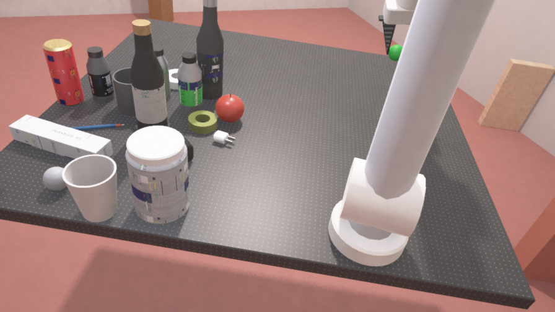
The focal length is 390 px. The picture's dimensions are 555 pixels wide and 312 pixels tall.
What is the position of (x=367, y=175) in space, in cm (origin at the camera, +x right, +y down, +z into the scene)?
(12.9, 2.8, 56.2)

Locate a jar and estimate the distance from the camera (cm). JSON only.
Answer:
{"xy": [158, 174], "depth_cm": 55.9}

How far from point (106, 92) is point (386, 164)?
64.6 cm

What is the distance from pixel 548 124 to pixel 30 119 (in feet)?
8.977

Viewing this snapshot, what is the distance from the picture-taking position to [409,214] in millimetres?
550

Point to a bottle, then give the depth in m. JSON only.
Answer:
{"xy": [147, 79], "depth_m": 0.710}

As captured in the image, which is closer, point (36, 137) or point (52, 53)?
point (36, 137)

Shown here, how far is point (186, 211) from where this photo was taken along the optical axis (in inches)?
25.55

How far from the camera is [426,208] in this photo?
72.8 centimetres

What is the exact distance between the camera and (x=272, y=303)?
57.42 inches

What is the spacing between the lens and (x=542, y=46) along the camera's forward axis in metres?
2.390

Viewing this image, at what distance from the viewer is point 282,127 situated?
881mm

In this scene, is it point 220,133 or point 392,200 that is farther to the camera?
point 220,133

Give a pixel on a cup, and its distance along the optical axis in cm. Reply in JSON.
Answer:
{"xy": [96, 196], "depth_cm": 57.8}

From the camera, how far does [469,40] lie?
41.4 cm

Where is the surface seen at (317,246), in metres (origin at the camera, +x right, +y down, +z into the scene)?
(0.064, 0.146, 0.631)

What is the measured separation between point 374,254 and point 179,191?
0.312m

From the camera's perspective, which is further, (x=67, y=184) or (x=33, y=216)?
(x=33, y=216)

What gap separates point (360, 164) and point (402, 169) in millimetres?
75

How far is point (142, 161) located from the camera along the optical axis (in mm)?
548
